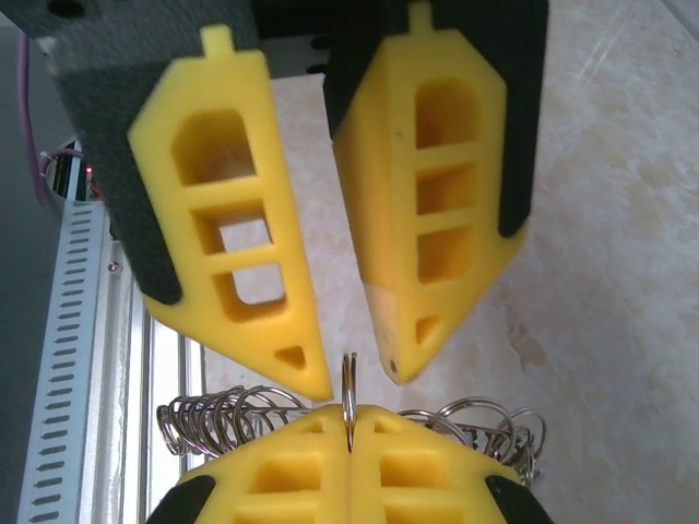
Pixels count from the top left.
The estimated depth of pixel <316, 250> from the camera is 0.412 m.
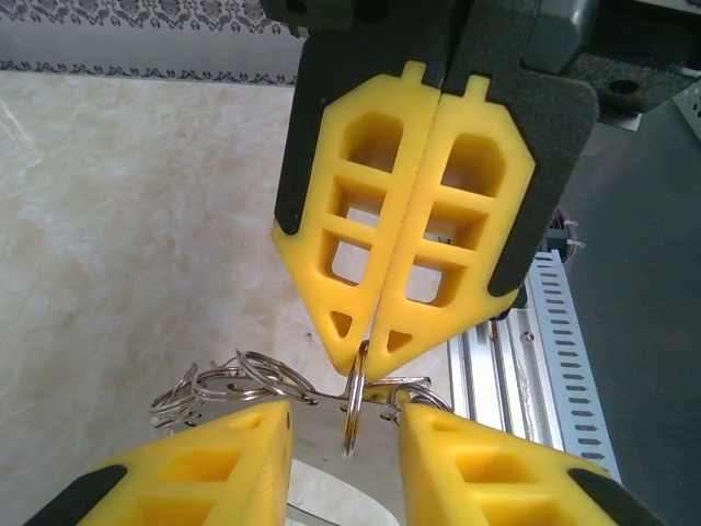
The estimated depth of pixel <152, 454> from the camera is 0.069 m.
